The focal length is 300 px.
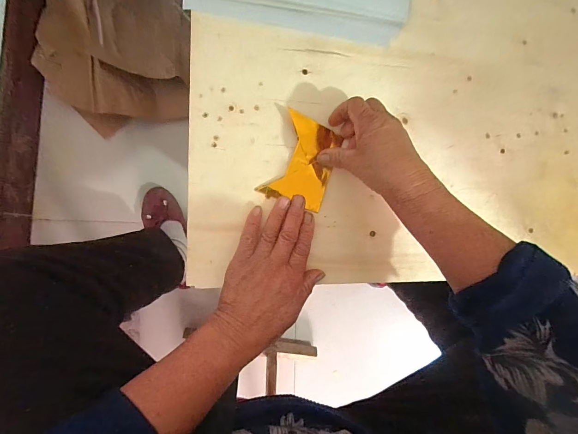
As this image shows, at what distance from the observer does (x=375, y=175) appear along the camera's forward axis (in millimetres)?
286

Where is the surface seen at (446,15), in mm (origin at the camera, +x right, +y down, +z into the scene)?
(210, -268, 403)

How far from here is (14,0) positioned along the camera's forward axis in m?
0.602

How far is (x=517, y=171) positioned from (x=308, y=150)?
11.01 inches

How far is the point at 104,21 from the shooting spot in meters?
0.638

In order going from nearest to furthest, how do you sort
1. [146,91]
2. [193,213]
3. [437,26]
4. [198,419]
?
[198,419], [193,213], [437,26], [146,91]

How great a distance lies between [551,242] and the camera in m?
0.401

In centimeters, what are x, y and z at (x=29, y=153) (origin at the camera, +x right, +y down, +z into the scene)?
(-56.4, -13.8, 65.6)

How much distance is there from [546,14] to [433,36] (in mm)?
191

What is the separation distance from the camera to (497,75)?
1.331 ft

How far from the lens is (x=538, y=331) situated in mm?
213

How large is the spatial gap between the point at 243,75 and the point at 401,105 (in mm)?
197

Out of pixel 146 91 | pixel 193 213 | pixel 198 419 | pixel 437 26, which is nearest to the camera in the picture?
pixel 198 419

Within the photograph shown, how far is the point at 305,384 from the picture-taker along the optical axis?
2.411 ft

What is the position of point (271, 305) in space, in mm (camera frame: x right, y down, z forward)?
(-17, 86, 293)

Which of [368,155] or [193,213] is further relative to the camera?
[193,213]

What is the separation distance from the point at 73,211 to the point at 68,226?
0.035 m

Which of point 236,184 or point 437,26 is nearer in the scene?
point 236,184

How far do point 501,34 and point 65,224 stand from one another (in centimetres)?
87.9

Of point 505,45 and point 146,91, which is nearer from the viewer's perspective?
point 505,45

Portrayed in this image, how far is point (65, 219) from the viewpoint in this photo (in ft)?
2.241

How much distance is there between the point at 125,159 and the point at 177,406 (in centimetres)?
61.7

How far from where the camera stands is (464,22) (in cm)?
40.9
